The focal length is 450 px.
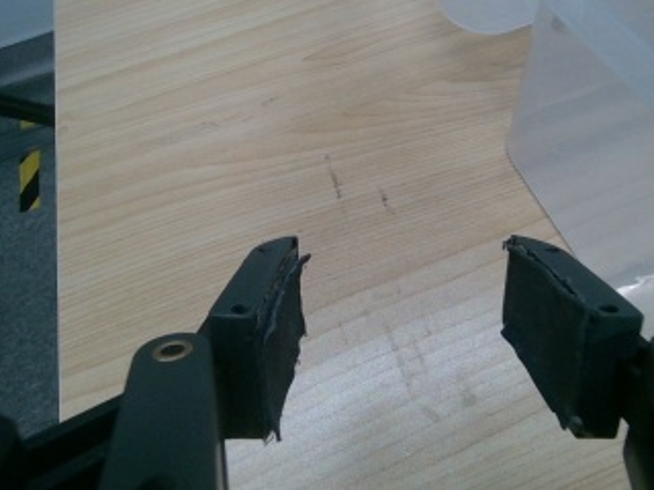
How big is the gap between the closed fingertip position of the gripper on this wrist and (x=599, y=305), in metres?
0.051

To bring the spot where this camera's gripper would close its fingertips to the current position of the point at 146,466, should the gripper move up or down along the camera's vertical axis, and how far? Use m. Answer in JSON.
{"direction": "down", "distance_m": 0.017}

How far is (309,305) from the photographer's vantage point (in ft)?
0.672

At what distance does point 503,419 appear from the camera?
0.551ft

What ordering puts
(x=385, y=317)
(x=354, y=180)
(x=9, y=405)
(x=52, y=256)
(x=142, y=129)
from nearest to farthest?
(x=385, y=317) → (x=354, y=180) → (x=142, y=129) → (x=9, y=405) → (x=52, y=256)

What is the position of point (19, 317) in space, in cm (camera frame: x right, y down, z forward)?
(-62.8, 14.9, 95.0)

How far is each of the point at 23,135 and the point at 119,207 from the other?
1.187m

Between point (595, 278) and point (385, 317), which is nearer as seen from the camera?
point (595, 278)

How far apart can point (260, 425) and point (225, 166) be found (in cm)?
19.5

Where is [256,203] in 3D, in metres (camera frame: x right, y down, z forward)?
(-0.037, -0.022, 0.236)

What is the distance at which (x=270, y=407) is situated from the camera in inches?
3.08

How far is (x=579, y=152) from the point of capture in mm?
166

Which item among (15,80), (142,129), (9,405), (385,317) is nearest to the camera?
(385,317)

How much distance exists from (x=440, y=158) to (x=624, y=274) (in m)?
0.103

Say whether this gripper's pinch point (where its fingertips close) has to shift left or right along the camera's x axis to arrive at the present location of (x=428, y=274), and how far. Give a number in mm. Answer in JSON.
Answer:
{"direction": "right", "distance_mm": 29}

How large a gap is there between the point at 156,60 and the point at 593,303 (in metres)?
0.312

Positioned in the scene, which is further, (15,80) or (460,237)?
(15,80)

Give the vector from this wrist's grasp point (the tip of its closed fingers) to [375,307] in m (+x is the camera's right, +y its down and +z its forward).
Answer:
(0.004, 0.021, 0.086)

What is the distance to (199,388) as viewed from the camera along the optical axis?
6.2 cm

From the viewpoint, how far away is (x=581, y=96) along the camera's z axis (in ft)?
0.505

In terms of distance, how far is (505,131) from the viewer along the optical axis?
230 mm

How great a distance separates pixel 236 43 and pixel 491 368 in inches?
10.05

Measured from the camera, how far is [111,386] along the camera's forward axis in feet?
0.667

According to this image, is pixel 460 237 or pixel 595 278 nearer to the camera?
pixel 595 278

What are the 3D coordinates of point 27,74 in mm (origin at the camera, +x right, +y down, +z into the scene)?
(-850, -487, 1317)

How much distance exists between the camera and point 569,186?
18.1 centimetres

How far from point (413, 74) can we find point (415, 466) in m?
0.209
